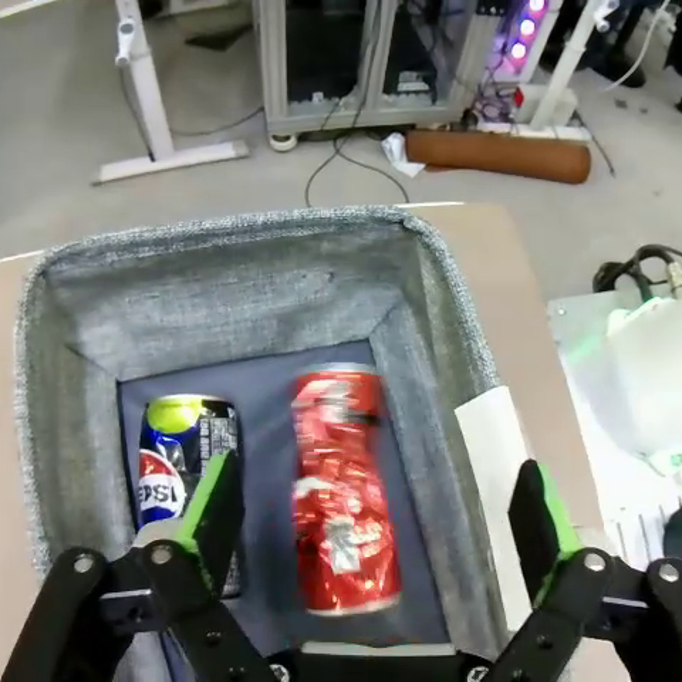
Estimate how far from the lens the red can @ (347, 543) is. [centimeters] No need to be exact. 23
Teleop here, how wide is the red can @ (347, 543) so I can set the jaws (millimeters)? 45
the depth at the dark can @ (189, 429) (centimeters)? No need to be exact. 25
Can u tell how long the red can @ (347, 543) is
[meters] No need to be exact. 0.12
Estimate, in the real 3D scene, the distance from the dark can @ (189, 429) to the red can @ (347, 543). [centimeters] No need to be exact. 10
